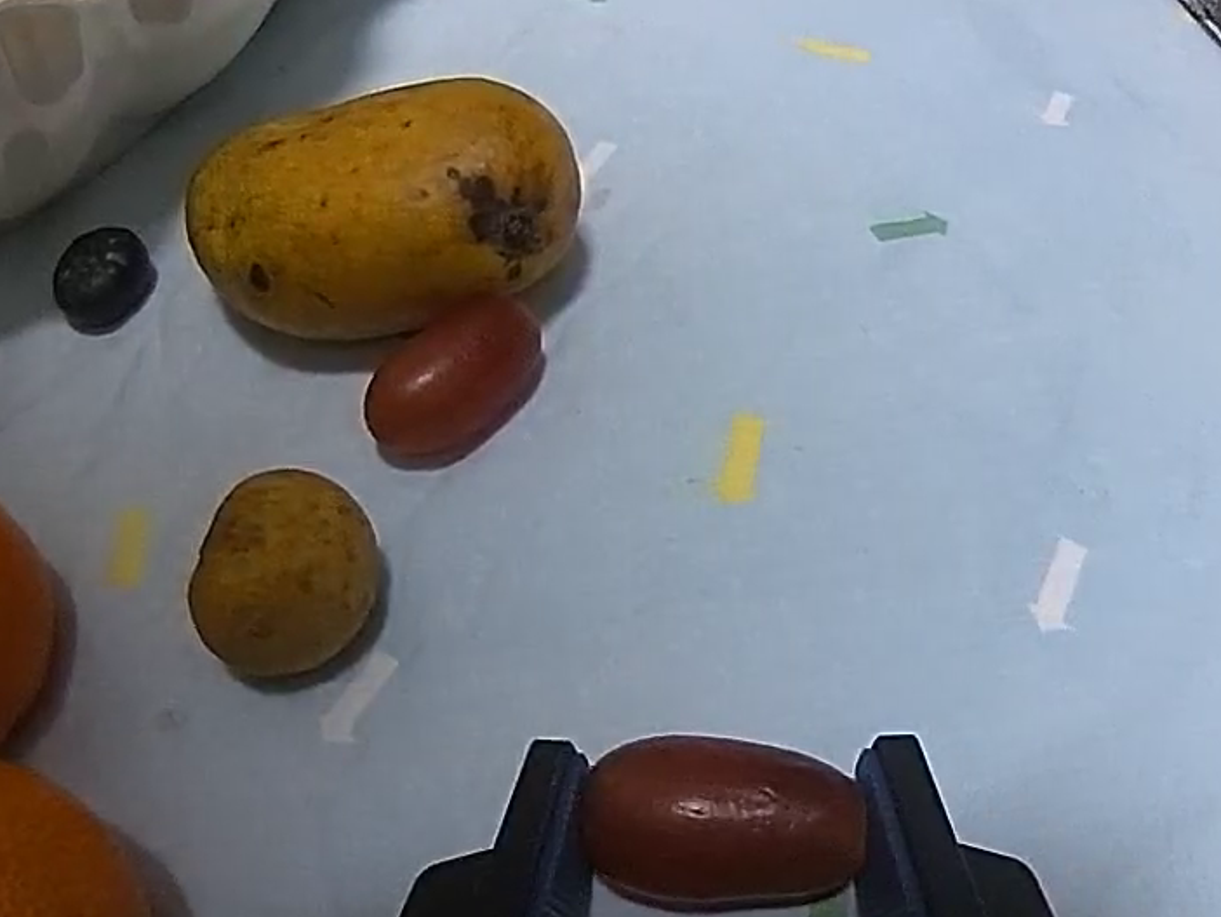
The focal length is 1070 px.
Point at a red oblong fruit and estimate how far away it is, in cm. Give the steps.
Location: (458, 378)
Edges: (375, 440), (533, 322)
Span in the image = √((533 − 375)² + (440 − 322)²) = 197 px
True span ≈ 3.0 cm
Depth = focal length × true span / span in the image = 1070 × 3.0 / 197 = 16.3 cm
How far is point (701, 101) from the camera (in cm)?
20.8
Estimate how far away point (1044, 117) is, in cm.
20.1
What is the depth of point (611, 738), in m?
0.132
